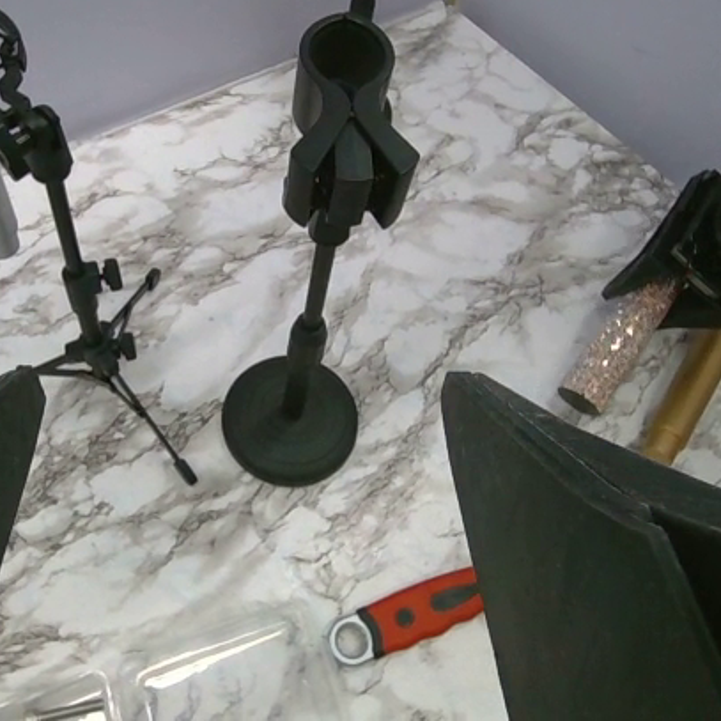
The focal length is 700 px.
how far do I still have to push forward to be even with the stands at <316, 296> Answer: about 18 cm
